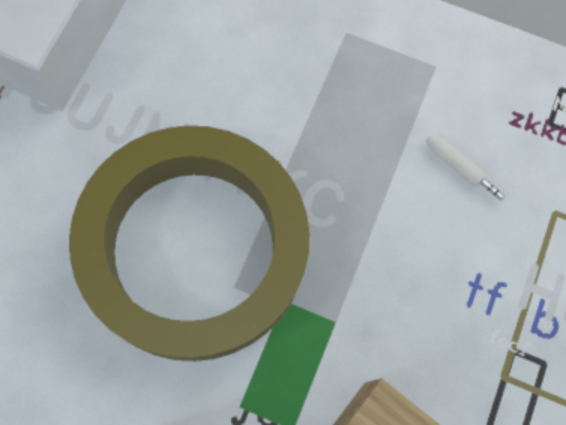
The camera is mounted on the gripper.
> The plug near [461, 162] — depth? In m, please. Round it. Format: JSON
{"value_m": 0.31}
> Estimate how far from the lens pixel [228, 356] is. In m, please. Round it. Format: JSON
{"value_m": 0.29}
> Tell me how far into the scene pixel [57, 39] sits, measured from the camera. In m, please. Round it. Format: JSON
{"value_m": 0.29}
> How far apart are pixel [170, 134] and the plug near [461, 162] in real space, point to point? In m, please. Round it. Format: JSON
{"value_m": 0.14}
> Judging from the image, how far is pixel [95, 128] from pixel [57, 39]? In m, please. Round it. Format: JSON
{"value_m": 0.05}
> Who's closer to the camera, pixel [228, 36] or pixel [170, 134]? Format: JSON
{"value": "pixel [170, 134]"}
> Camera-to-pixel [138, 36] range? In m, please. Round it. Format: JSON
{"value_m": 0.33}
> I'd like the distance from the camera to pixel [95, 128]. In m, please. Round it. Format: JSON
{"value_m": 0.32}
